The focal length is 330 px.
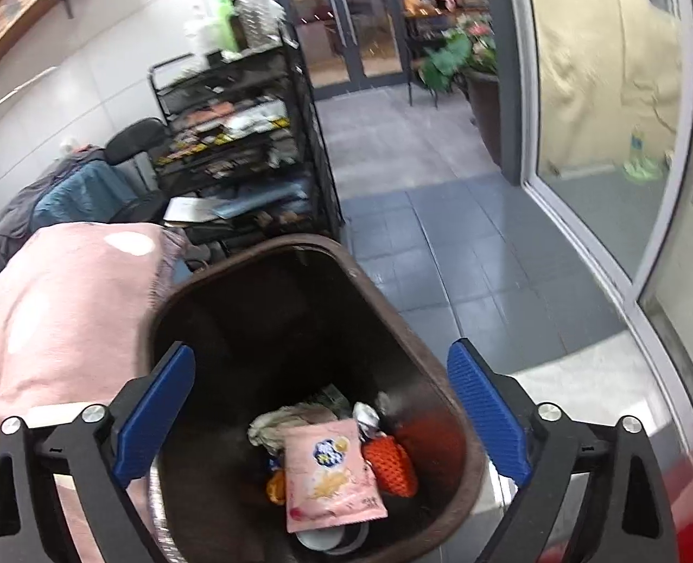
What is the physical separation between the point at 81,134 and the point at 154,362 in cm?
148.0

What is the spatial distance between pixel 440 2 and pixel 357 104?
1685 mm

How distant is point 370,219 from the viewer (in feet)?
4.847

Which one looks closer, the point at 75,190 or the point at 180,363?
the point at 180,363

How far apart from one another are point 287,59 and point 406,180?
1334mm

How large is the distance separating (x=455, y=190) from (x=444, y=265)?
0.543m

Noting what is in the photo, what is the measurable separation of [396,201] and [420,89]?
274.2 centimetres

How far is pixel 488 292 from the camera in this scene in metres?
1.027

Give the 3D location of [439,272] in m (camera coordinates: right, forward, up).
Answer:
(0.325, 1.142, 0.030)

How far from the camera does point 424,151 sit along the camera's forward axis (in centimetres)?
212.2

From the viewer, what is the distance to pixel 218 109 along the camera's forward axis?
1.991 ft

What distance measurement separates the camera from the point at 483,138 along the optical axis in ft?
5.848

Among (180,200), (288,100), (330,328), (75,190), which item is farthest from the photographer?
(75,190)

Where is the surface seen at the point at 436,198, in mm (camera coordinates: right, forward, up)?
(424, 1488, 379)

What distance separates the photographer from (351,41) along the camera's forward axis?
10.835 feet

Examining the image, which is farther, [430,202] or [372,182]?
[372,182]

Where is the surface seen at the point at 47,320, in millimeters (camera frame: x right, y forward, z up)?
(-265, 208, -43)

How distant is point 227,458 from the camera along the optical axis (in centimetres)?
32.9

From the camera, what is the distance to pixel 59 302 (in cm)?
22.8

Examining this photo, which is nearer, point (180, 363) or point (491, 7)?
point (180, 363)

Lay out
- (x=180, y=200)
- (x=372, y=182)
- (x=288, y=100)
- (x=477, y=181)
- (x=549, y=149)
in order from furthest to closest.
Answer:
1. (x=372, y=182)
2. (x=477, y=181)
3. (x=549, y=149)
4. (x=180, y=200)
5. (x=288, y=100)

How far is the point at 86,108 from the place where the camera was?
96.5cm

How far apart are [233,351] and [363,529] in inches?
11.22
